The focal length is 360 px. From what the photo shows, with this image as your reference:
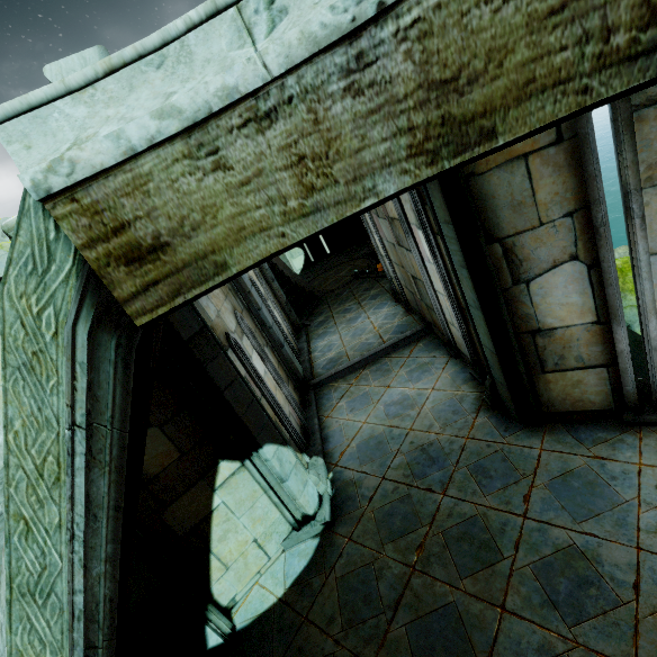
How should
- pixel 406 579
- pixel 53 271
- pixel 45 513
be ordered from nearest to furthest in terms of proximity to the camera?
1. pixel 53 271
2. pixel 45 513
3. pixel 406 579

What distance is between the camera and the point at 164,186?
104 centimetres

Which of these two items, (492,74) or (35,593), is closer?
(492,74)

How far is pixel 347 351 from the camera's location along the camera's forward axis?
9043 mm

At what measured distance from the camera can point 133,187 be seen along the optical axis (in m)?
1.03

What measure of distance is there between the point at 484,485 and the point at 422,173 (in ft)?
14.4

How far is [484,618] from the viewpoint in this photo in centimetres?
329

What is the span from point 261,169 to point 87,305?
0.78 metres

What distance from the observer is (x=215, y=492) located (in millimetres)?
4318

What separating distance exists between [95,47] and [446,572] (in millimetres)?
4710

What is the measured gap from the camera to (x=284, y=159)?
3.46ft

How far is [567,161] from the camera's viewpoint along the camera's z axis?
10.3 ft

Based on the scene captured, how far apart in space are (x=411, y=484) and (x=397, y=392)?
2068mm

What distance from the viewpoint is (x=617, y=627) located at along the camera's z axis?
284cm

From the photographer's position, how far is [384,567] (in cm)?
410

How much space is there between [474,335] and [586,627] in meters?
3.35

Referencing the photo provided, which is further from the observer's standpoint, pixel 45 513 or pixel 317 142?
pixel 45 513

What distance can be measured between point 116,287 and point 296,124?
712mm

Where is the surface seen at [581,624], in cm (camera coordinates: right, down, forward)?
(209, 245, 295)

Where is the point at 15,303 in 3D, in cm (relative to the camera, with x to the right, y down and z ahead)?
(-97, -8, 114)

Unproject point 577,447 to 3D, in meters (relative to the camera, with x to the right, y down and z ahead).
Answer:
(2.97, 1.41, 4.23)

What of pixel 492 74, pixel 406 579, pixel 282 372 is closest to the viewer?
pixel 492 74

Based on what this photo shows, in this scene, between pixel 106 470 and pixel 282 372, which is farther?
pixel 282 372
